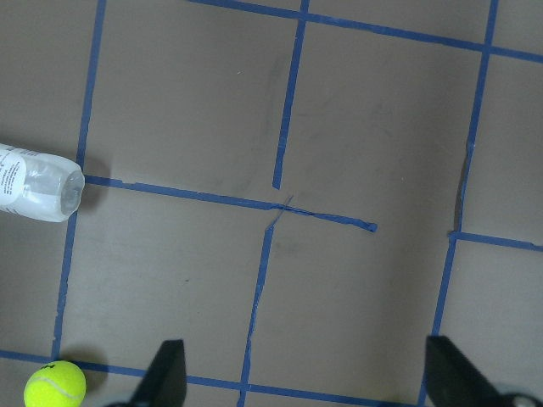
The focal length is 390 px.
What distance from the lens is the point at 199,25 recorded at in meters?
0.479

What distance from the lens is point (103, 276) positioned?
1.629 ft

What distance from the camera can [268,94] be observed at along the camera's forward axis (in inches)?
19.22

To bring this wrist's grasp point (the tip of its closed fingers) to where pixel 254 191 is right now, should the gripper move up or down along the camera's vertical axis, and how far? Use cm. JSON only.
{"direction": "up", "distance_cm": 7.5}

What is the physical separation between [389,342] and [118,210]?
1.273 ft

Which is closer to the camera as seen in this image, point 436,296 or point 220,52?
point 220,52

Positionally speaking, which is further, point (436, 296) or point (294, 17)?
point (436, 296)

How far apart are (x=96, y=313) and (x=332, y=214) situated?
0.325 m

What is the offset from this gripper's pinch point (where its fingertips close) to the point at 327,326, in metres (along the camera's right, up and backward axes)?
(0.060, -0.101, -0.352)

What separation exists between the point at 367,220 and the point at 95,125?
360mm

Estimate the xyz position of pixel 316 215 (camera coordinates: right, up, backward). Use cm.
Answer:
(5.6, -1.4, -50.2)

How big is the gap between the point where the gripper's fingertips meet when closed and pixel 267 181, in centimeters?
34.7

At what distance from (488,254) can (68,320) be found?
54.7 cm

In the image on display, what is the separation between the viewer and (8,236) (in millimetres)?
489

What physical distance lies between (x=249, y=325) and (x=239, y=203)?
159mm

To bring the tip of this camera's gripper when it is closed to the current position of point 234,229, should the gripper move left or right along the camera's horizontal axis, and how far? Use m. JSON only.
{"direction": "left", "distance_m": 0.060}

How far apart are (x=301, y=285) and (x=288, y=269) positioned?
0.027 meters

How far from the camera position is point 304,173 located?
19.56 inches

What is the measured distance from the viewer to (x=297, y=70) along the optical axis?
0.488 meters

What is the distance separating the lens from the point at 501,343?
0.523 meters

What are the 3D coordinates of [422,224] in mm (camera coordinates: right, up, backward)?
(194, -25, -507)

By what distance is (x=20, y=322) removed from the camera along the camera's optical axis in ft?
1.630

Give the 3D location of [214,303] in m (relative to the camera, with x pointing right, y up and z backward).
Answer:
(-0.075, -0.127, -0.505)

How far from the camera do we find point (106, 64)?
47.8 cm
